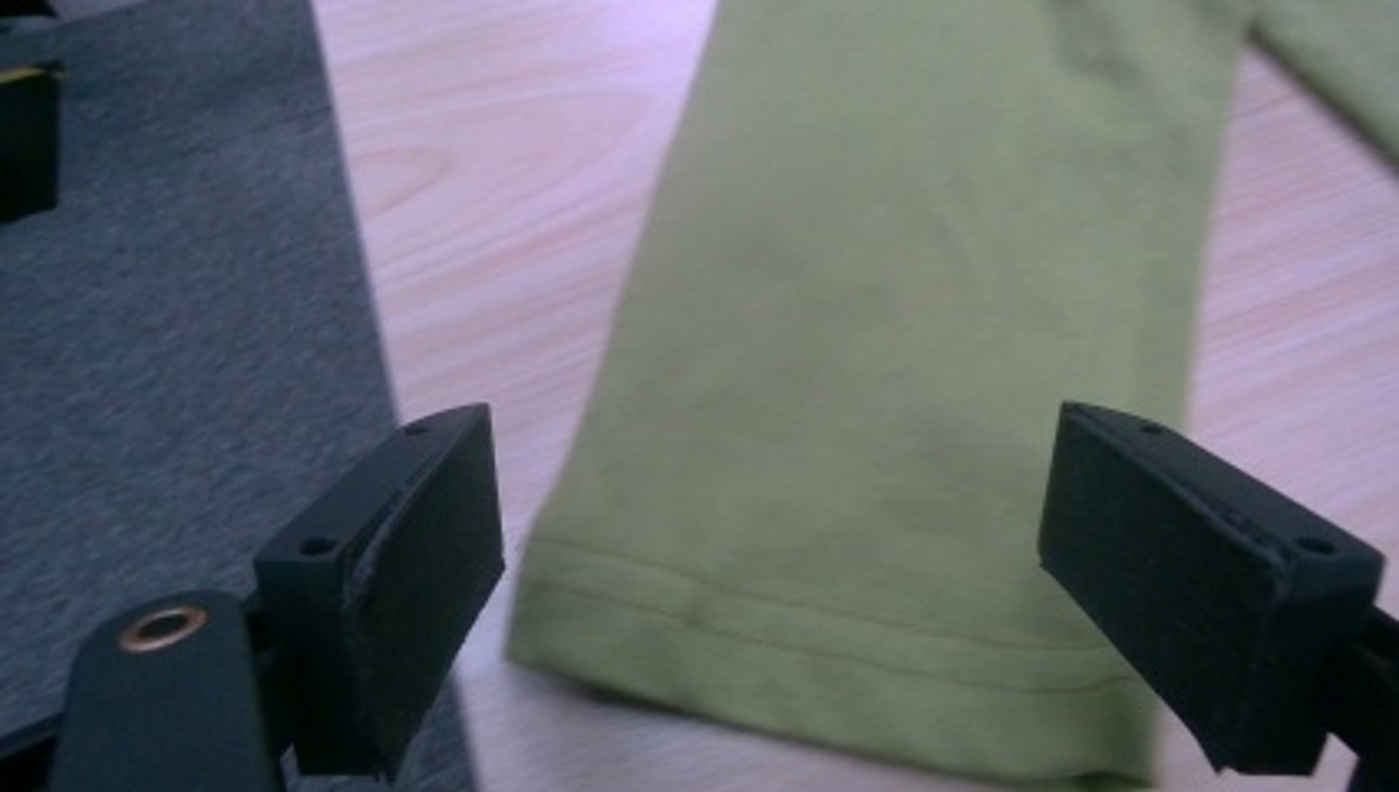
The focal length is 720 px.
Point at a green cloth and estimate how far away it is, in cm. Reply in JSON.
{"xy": [925, 239], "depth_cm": 14.9}
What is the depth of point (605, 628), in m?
0.115
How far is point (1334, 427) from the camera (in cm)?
12.8
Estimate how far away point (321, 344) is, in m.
0.898
